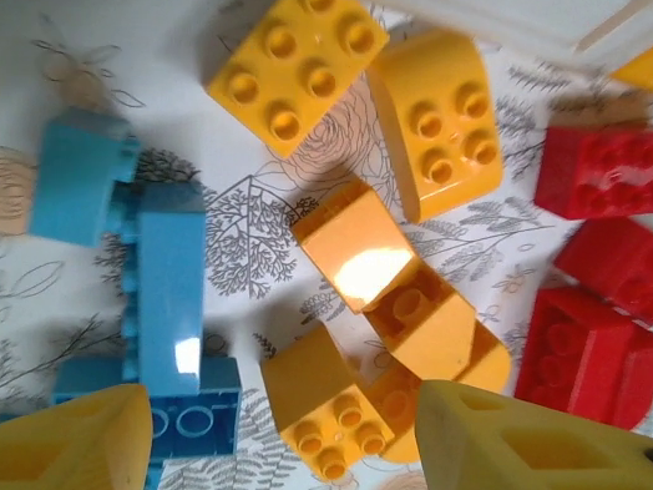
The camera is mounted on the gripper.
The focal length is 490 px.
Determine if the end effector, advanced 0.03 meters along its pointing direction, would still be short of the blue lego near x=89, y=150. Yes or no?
Yes
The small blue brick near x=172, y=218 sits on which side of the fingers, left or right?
Left
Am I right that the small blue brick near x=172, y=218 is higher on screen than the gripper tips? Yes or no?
Yes
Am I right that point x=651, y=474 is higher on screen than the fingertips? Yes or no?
No
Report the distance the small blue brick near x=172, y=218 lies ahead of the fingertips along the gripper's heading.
0.054 meters
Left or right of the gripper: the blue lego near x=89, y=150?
Left
